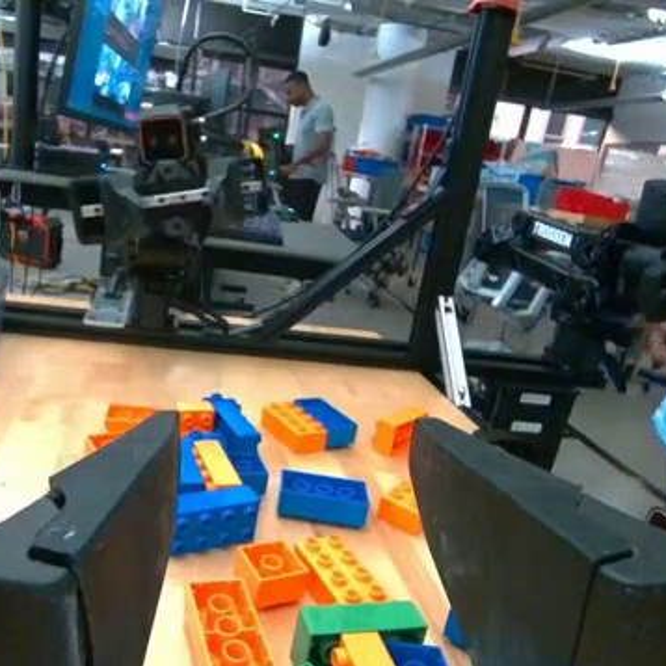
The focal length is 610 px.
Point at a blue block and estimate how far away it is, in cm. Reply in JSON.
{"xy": [324, 499], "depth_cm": 43.2}
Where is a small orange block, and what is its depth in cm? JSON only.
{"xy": [287, 421], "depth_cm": 55.4}
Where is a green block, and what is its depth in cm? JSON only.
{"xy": [395, 620], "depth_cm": 31.7}
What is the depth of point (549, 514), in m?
0.067
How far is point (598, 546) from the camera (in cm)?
6.0
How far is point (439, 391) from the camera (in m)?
0.752
